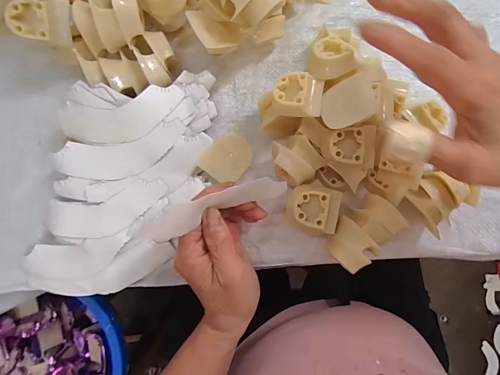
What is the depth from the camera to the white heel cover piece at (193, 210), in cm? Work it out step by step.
Edges: (136, 237), (281, 181)
Physical span across the line of sight ≈ 11.2 cm
Apparent span = √((281 − 136)² + (237 − 181)²) = 155 px
Focal length ≈ 300 px
Distance from the camera = focal length × physical span ÷ apparent span = 300 × 11.2 ÷ 155 = 21.7 cm
